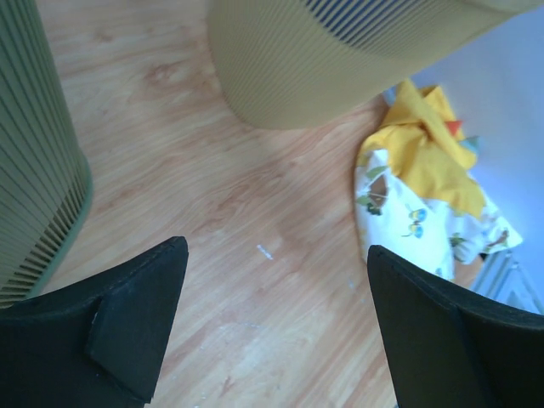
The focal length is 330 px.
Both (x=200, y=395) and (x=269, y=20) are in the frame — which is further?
(x=200, y=395)

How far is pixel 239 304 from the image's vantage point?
1.297 feet

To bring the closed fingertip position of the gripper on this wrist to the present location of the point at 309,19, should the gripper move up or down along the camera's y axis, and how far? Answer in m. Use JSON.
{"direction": "up", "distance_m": 0.175}

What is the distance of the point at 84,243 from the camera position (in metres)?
0.333

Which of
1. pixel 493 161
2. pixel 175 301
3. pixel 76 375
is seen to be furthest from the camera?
pixel 493 161

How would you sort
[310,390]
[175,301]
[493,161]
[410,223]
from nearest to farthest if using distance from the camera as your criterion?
1. [175,301]
2. [310,390]
3. [410,223]
4. [493,161]

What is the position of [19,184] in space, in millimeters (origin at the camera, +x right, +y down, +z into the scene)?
(-132, -11, 168)

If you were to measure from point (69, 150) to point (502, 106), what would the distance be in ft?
2.124

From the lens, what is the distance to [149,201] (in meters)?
0.372

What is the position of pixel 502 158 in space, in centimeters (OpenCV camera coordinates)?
(42.1, -9.1, 61.3)

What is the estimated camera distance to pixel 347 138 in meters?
0.541

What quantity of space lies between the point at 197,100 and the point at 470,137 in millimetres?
517

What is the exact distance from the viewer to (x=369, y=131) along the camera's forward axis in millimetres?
571

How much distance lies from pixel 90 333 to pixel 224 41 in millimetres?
378

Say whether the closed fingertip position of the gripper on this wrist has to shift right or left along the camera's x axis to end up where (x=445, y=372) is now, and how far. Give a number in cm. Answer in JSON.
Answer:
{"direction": "right", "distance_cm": 4.1}

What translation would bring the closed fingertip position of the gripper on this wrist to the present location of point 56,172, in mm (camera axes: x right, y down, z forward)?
(-142, -41, 63)

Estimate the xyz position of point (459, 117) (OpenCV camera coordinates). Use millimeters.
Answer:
(348, -171, 629)

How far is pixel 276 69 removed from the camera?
342 mm

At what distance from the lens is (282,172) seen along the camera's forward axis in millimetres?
467

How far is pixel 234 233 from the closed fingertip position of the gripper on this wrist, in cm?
26.9

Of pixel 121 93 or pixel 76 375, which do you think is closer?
pixel 76 375

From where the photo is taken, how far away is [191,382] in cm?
35.2

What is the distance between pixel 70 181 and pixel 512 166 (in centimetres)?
69.4

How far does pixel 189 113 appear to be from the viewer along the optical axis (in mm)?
419

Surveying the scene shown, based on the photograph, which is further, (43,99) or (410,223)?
(410,223)

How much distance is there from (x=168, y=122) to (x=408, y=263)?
35.9cm

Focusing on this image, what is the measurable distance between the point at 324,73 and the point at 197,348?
1.044ft
